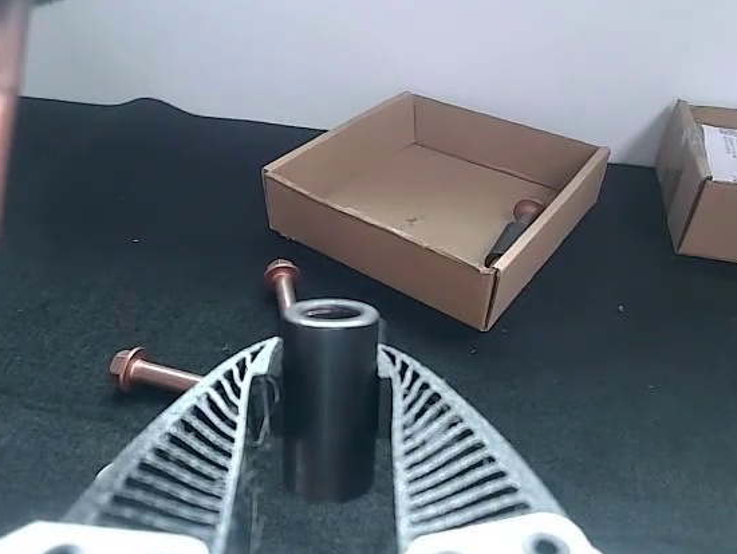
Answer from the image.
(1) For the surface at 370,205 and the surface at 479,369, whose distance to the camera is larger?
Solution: surface at 370,205
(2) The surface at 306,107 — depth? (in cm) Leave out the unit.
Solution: 48.0
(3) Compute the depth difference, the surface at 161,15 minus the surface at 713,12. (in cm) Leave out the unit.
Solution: 8.0
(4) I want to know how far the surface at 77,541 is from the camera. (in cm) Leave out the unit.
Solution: 7.5
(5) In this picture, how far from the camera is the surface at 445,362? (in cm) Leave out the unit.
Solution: 29.5
